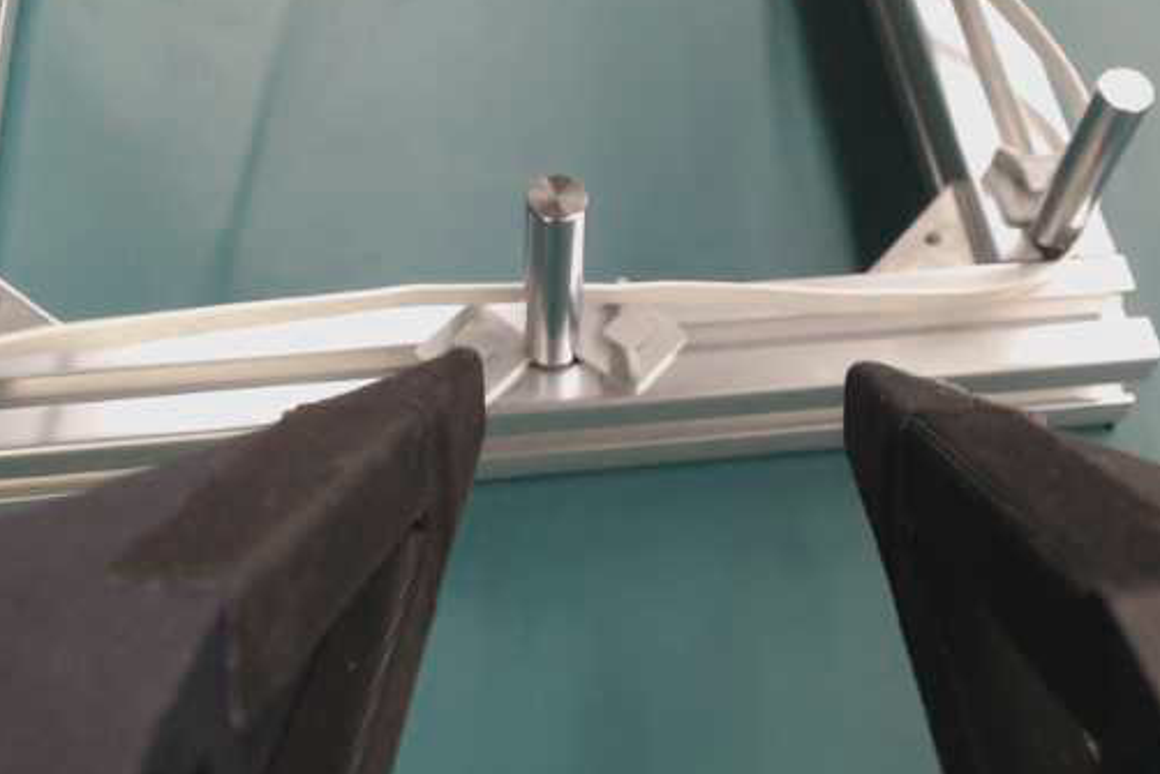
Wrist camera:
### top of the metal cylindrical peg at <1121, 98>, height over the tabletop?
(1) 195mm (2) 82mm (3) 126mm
2

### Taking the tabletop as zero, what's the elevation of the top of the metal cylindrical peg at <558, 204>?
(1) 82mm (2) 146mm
1

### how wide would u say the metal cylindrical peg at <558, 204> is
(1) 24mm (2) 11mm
2

